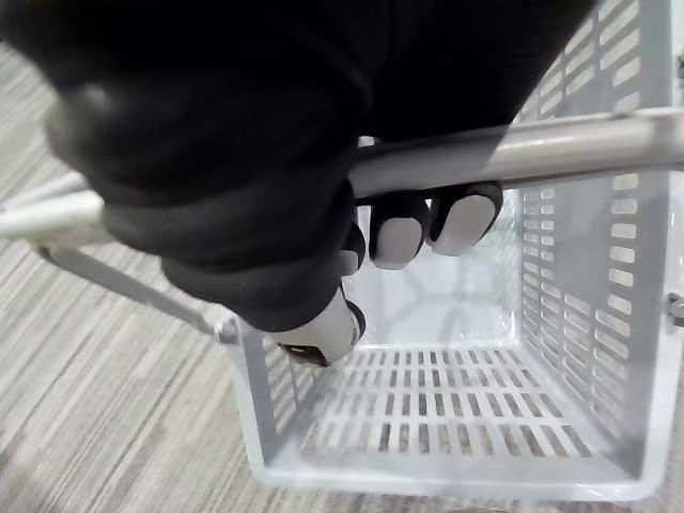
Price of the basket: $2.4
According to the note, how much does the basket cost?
The basket costs $2.4.

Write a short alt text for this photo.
A black robotic hand with pale fingertips grips the bar of a light grey plastic basket above a striped floor.

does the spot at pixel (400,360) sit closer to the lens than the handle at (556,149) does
nope

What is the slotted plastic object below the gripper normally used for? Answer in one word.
Carrying

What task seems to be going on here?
A black robotic hand seems to be holding or lifting an empty basket by its handle.

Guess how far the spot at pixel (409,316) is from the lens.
36.2 cm

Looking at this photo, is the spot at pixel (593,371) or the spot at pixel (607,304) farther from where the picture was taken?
the spot at pixel (593,371)

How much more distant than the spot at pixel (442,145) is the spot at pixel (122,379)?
59.2 cm

